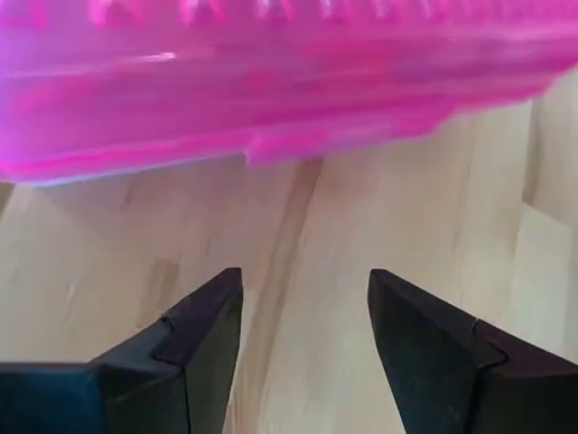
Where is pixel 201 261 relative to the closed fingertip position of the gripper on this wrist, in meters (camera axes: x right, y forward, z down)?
(-0.038, 0.030, -0.004)

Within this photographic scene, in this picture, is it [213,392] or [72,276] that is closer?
[213,392]

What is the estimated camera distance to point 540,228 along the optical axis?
0.222 metres

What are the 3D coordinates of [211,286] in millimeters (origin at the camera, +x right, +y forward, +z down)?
(-18, 91, 16)

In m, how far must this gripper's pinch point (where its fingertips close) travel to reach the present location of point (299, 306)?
0.046

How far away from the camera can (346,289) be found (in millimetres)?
163

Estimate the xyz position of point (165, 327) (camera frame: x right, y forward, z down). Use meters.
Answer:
(-0.022, 0.069, 0.020)

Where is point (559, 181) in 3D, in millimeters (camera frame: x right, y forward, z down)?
(160, 235, -21)

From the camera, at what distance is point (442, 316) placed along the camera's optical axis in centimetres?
7.7

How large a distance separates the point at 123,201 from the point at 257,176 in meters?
0.050

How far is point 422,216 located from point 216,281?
0.399 feet

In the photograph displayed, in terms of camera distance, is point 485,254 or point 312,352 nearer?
point 312,352

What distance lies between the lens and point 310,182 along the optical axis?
16.2 centimetres

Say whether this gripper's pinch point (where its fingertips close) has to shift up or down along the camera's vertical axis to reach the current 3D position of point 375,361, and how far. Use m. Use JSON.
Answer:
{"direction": "down", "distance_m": 0.041}

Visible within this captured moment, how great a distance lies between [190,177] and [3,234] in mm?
61

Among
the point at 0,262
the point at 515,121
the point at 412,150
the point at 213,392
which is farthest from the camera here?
the point at 515,121

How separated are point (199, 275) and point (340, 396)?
7.5 cm

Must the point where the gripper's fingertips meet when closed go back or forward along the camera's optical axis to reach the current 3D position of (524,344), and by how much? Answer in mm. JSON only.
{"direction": "back", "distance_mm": 42}

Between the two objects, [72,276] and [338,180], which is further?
[338,180]

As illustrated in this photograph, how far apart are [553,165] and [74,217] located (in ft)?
0.832

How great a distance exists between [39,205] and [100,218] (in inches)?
0.72

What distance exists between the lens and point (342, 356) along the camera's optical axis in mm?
159

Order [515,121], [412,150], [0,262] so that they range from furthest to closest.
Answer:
1. [515,121]
2. [412,150]
3. [0,262]

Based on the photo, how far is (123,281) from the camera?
0.128 meters

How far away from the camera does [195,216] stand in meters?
0.140

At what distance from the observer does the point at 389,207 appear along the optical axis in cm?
17.6

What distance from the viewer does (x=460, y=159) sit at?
0.201m
